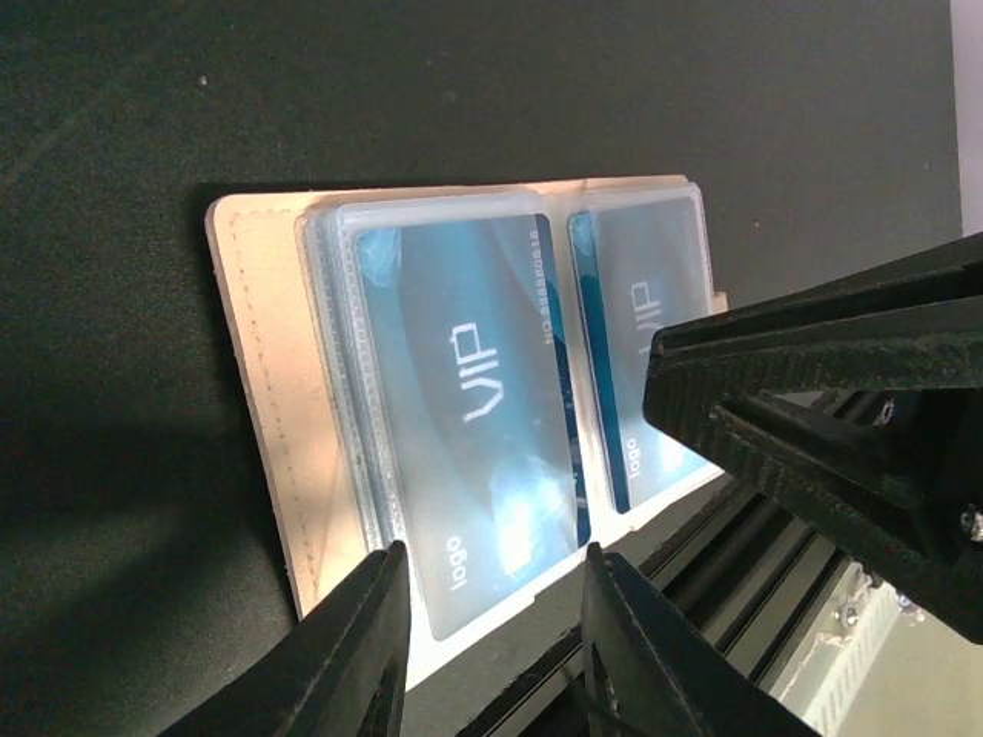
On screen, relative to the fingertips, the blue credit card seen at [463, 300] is higher.
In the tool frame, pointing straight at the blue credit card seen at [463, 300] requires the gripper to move up.
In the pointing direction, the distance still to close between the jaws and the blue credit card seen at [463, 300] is 5.3 cm.
